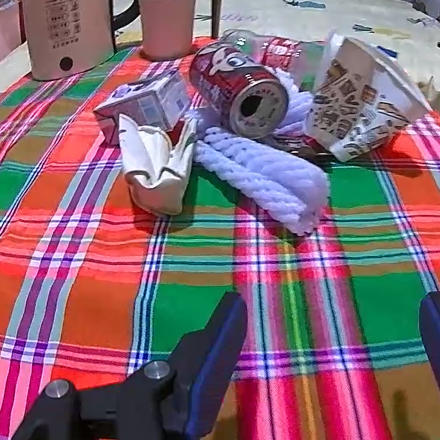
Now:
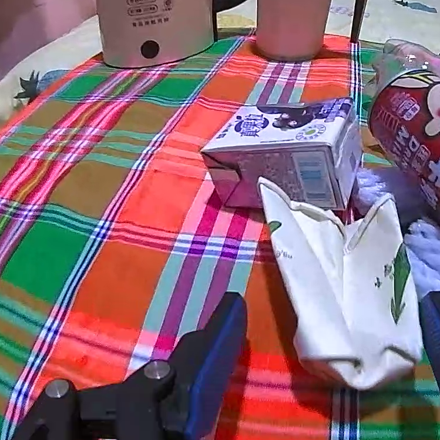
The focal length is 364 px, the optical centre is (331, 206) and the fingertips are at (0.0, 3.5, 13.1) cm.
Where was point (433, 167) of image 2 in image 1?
[212, 91]
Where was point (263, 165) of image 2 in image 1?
[125, 111]
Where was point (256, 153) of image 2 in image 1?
[120, 104]
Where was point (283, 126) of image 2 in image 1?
[137, 89]
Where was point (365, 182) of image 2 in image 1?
[188, 116]
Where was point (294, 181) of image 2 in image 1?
[141, 116]
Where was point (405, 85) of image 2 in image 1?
[204, 53]
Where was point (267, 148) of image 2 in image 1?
[125, 100]
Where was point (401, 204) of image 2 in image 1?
[205, 122]
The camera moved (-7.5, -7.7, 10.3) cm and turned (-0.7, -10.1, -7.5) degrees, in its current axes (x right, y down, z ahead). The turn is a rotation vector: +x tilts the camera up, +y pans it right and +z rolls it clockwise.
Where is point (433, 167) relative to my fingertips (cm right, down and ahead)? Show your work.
In image 1: (212, 91)
Lens distortion: too large to triangulate
Depth by eye ≈ 15.4 cm
Right of the camera ≈ 4.5 cm
Down from the camera ≈ -1.7 cm
Offset = (right, down, depth) - fingertips = (4.5, -1.7, 15.4) - (0.0, 3.5, 13.1) = (4.5, -5.2, 2.3) cm
Between the fingers? no
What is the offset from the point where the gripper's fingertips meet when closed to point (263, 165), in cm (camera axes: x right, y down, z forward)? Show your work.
In image 1: (125, 111)
Lens distortion: too large to triangulate
Depth by eye ≈ 16.8 cm
Right of the camera = (x - centre x) × depth / focal length = (263 - 331) × 16.8 / 364 = -3.1 cm
Down from the camera = (y - centre y) × depth / focal length = (165 - 206) × 16.8 / 364 = -1.9 cm
Offset = (right, down, depth) - fingertips = (-3.1, -1.9, 16.8) - (0.0, 3.5, 13.1) = (-3.1, -5.4, 3.7) cm
Between the fingers? no
